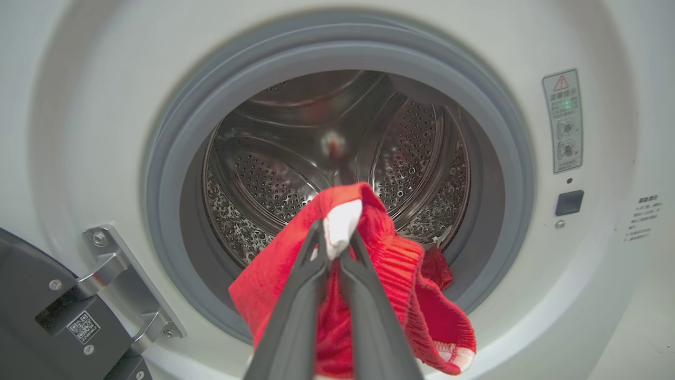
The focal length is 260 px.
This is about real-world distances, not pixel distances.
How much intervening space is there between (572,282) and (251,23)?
310 millimetres

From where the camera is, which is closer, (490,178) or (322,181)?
(490,178)

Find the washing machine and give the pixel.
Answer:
(95, 105)

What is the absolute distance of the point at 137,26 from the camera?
4.52 inches

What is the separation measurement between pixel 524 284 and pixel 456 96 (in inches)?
7.04

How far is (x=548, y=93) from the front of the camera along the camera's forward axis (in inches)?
6.13

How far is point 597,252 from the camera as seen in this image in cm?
19.8

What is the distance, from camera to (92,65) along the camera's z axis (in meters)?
0.120

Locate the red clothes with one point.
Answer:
(401,274)

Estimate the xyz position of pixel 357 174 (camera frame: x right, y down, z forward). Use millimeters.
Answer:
(41, -58, 524)

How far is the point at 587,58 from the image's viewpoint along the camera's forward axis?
0.464 feet

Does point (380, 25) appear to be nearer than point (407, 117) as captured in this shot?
Yes

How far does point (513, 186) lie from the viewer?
0.193 m

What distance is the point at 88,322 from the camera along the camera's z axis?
17.6 cm

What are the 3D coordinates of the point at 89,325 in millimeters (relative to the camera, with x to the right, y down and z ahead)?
(-181, 89, 176)

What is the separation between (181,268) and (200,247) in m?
0.032

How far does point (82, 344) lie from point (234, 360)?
142 millimetres

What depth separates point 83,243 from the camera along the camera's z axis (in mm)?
194

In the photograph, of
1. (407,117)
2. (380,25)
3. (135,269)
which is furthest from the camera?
(407,117)
